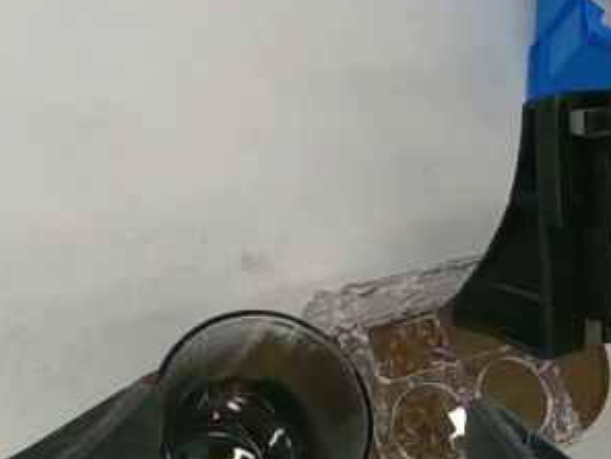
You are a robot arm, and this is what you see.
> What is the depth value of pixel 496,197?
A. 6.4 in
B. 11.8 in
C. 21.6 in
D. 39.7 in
C.
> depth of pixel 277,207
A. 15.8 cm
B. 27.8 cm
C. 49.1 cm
C.
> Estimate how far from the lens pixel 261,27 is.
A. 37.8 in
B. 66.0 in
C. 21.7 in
C.
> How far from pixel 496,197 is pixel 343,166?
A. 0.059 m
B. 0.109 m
B.
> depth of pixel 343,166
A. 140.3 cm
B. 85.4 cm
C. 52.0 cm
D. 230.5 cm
C.
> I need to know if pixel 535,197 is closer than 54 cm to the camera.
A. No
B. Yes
B.
